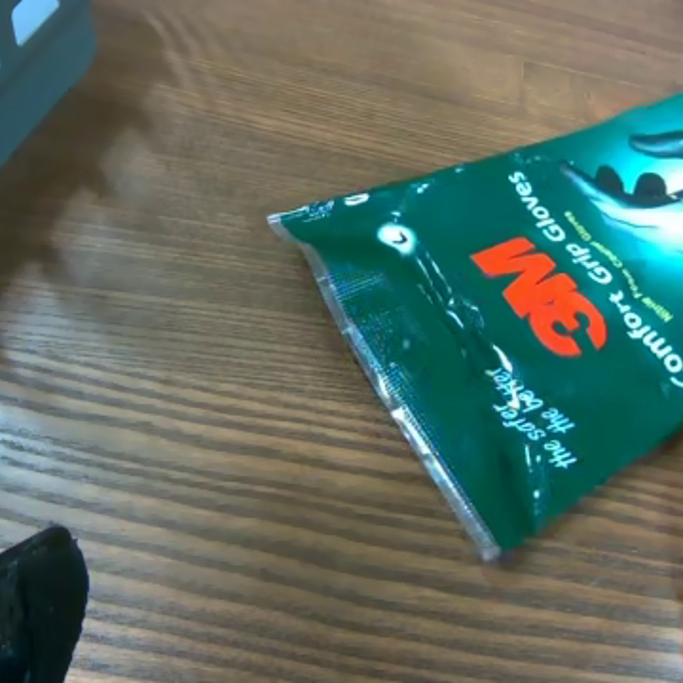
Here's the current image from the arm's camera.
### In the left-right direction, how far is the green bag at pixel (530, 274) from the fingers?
4.8 cm right

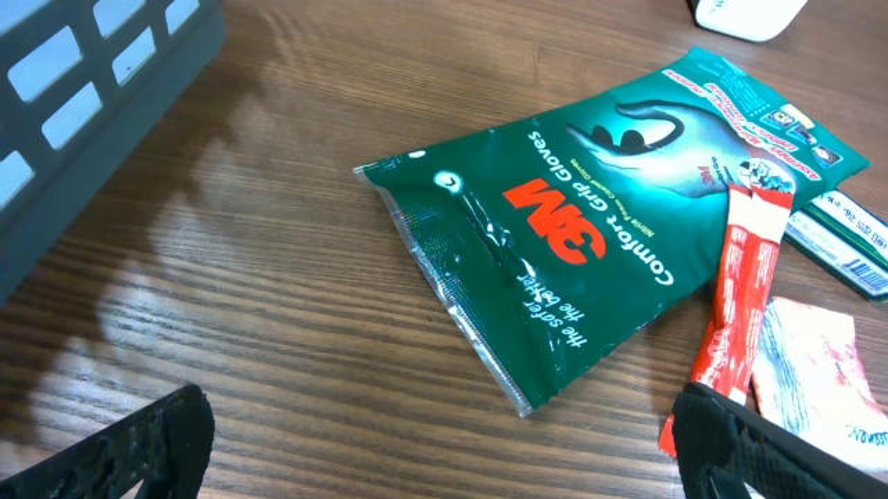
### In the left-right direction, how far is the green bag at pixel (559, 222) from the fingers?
5.8 cm right

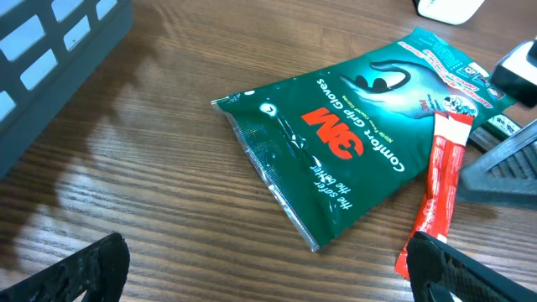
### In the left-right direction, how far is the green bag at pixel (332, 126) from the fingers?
5.4 cm right

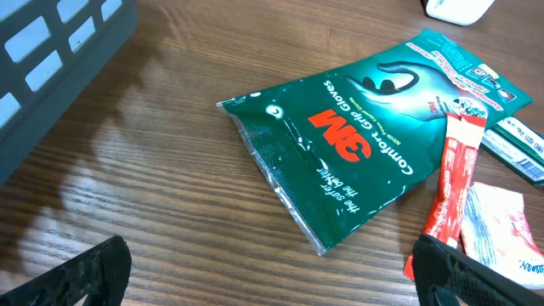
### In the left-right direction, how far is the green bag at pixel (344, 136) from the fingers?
6.1 cm right

